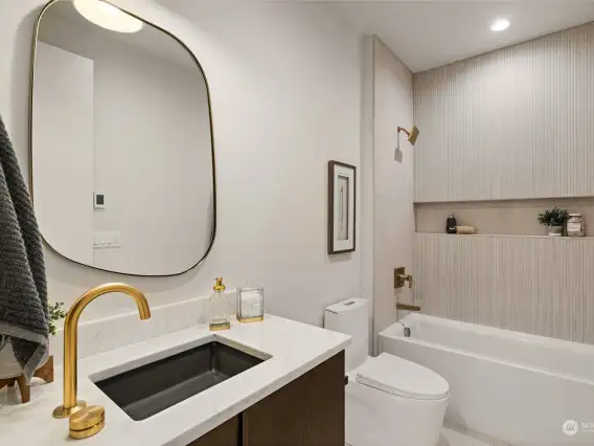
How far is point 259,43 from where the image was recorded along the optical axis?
1.64 m

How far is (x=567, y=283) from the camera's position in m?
2.35

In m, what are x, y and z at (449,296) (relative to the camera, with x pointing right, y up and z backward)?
(1.35, -0.65, -2.88)

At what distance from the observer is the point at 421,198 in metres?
3.07

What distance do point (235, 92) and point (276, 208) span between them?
1.93 ft

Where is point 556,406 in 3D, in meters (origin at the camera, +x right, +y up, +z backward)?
(1.49, -1.05, -1.84)

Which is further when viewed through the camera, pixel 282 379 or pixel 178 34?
pixel 178 34

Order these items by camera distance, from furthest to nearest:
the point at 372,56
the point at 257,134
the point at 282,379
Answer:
the point at 372,56, the point at 257,134, the point at 282,379

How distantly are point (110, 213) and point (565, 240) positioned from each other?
2892mm

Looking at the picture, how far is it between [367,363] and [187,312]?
1.26 m

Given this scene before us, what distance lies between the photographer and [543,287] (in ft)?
8.01

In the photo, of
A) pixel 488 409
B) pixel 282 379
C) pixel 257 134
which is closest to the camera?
pixel 282 379

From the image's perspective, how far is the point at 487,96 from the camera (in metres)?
2.70

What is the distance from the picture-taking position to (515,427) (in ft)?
6.41

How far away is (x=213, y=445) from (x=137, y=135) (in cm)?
102

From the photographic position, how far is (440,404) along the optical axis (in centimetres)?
166

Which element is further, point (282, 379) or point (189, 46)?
point (189, 46)

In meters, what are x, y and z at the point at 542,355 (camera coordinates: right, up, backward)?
(1.73, -0.93, -2.27)

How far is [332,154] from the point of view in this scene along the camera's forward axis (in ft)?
6.97

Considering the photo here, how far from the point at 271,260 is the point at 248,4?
49.0 inches

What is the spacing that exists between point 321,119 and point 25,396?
181 cm

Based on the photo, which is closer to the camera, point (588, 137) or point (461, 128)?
point (588, 137)

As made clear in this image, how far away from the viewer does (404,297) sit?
2952mm
